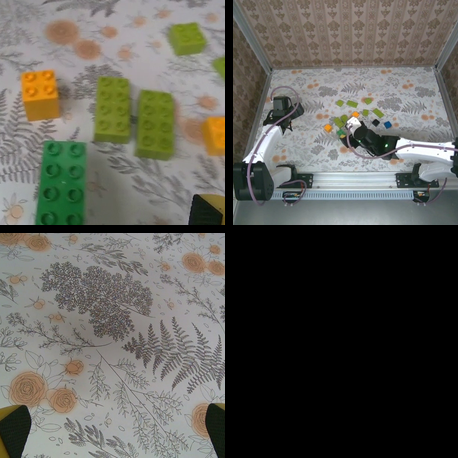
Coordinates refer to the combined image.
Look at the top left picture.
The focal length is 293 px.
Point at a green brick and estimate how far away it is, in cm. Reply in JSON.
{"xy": [63, 187], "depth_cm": 19.7}
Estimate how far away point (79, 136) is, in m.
0.280
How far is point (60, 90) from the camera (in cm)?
30.8
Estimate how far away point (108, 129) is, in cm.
26.3
